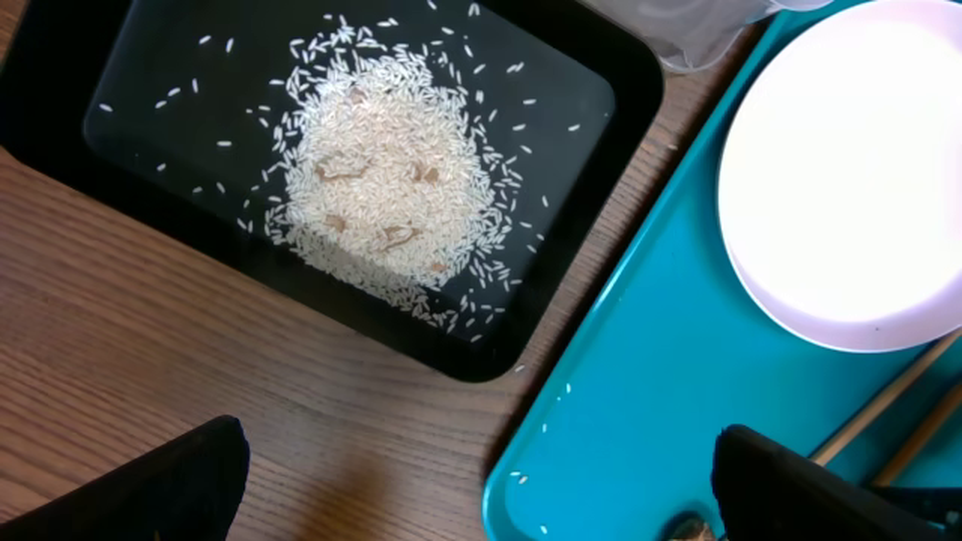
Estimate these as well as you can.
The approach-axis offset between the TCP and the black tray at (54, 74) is eighteen centimetres.
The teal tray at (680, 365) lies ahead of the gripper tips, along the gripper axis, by seventeen centimetres.
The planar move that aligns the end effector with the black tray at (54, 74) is twenty-one centimetres left and six centimetres up.
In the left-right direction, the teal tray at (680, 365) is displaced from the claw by twelve centimetres right.
